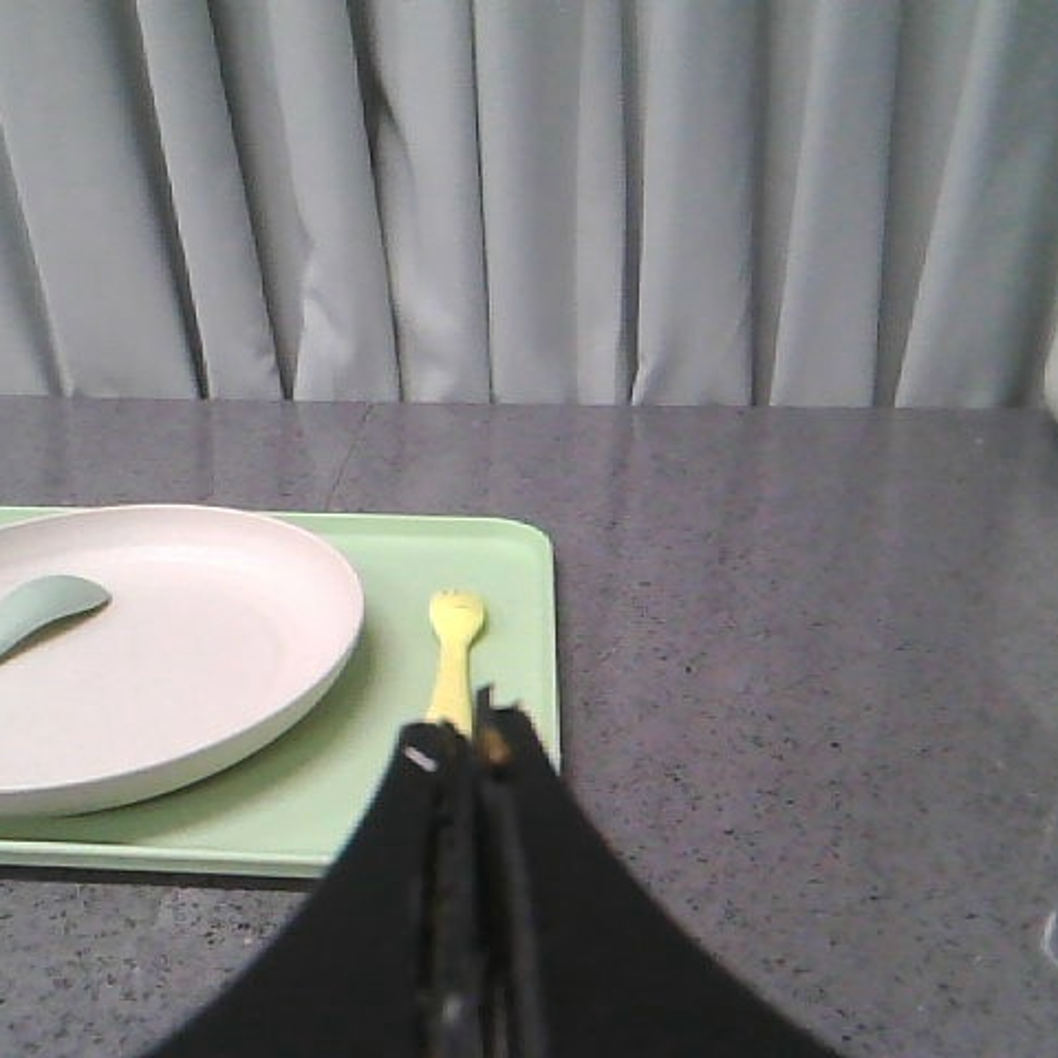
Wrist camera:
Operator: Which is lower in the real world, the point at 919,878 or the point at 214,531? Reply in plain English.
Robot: It's the point at 919,878.
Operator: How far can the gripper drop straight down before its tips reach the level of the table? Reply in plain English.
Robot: I'd estimate 18.0 centimetres.
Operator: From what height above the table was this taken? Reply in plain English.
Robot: It's 25.6 centimetres up.
